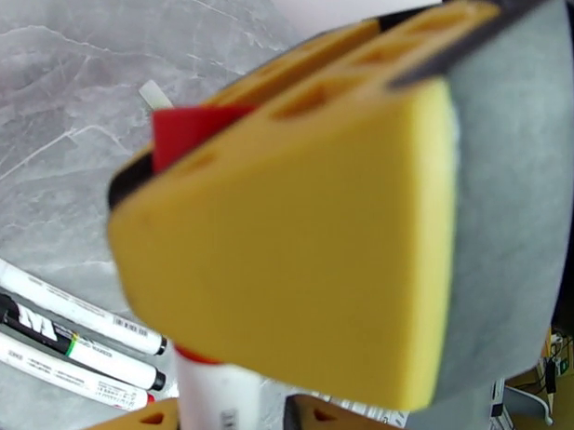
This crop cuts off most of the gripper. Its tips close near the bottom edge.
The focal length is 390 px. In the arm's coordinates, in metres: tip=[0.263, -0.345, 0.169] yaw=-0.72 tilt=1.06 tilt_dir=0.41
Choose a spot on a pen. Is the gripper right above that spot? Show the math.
Pen: pixel (219, 414)
Going straight down, the gripper lands at: (251, 409)
Error right in the picture ≈ -0.022 m
Error up in the picture ≈ 0.001 m
Picture right, in the arm's axes = (cos(yaw), sin(yaw)) = (cos(-0.72), sin(-0.72)) = (0.752, -0.659)
Picture up, in the arm's axes = (-sin(yaw), cos(yaw)) = (0.659, 0.752)
Move = error right × picture right + error up × picture up = -0.022 × (0.752, -0.659) + 0.001 × (0.659, 0.752) = (-0.016, 0.015) m
Goal = tip + move = (0.263, -0.345) + (-0.016, 0.015) = (0.247, -0.330) m
Distance to move = √((-0.016)² + 0.015²) = 0.022 m
Lined up (within 0.02 m)? 0.022 ≥ 0.02, so no
